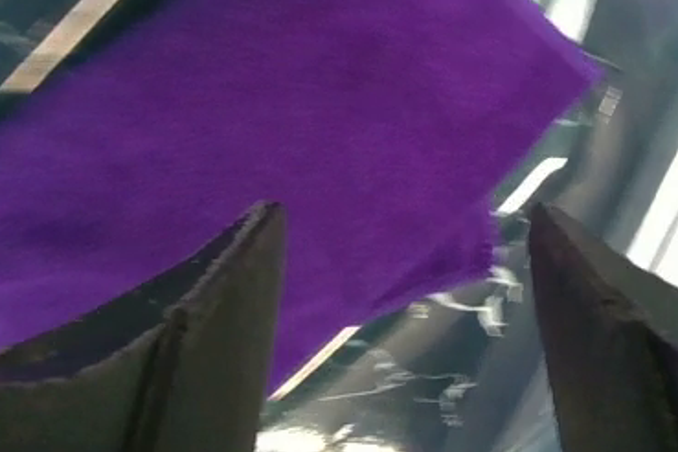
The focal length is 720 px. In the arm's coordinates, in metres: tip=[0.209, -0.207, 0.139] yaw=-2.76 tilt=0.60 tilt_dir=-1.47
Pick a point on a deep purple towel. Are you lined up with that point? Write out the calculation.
Deep purple towel: at (241, 103)
Where the gripper would land if it went straight down: (350, 97)
Error right in the image ≈ -0.037 m
Error up in the image ≈ 0.000 m
Image right, in the arm's axes = (cos(yaw), sin(yaw)) = (cos(-2.76), sin(-2.76)) = (-0.928, -0.372)
Image up, in the arm's axes = (-sin(yaw), cos(yaw)) = (0.372, -0.928)
Move = error right × image right + error up × image up = -0.037 × (-0.928, -0.372) + 0.000 × (0.372, -0.928) = (0.034, 0.014) m
New position = tip + move = (0.209, -0.207) + (0.034, 0.014) = (0.243, -0.193) m
Distance to move = √(0.034² + 0.014²) = 0.037 m
Lined up (within 0.02 m)? 0.037 ≥ 0.02, so no
